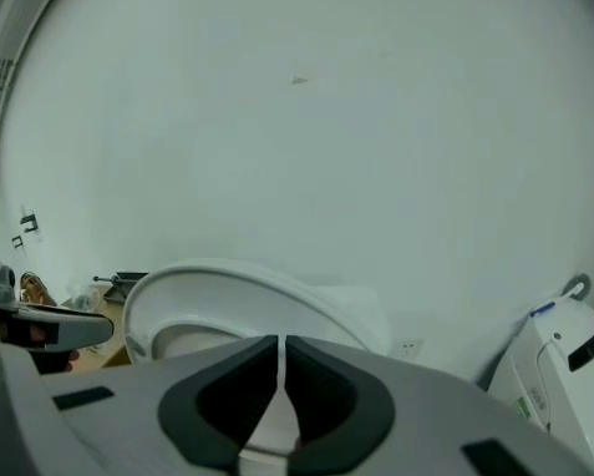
the spot at x=407, y=274 vs the seat at pixel x=216, y=285 farther:
the spot at x=407, y=274
the spot at x=177, y=82 z distance from camera:
27.3 centimeters
true distance the seat at pixel x=216, y=285 to the spot at x=415, y=253:
34.6 centimeters
